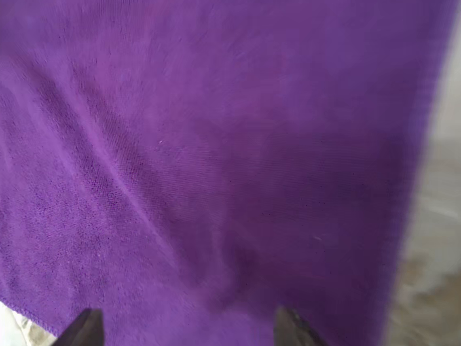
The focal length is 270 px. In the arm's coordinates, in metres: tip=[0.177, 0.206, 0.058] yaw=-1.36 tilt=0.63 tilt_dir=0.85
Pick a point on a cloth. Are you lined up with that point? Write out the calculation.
Cloth: pixel (205, 71)
Going straight down, the gripper lands at: (227, 277)
Error right in the picture ≈ -0.011 m
Error up in the picture ≈ 0.097 m
Picture right, in the arm's axes = (cos(yaw), sin(yaw)) = (cos(-1.36), sin(-1.36)) = (0.209, -0.978)
Picture up, in the arm's axes = (-sin(yaw), cos(yaw)) = (0.978, 0.209)
Move = error right × picture right + error up × picture up = -0.011 × (0.209, -0.978) + 0.097 × (0.978, 0.209) = (0.093, 0.031) m
New position = tip + move = (0.177, 0.206) + (0.093, 0.031) = (0.270, 0.237) m
Length of the move = √(0.093² + 0.031²) = 0.098 m
Lined up (within 0.02 m)? 0.098 ≥ 0.02, so no
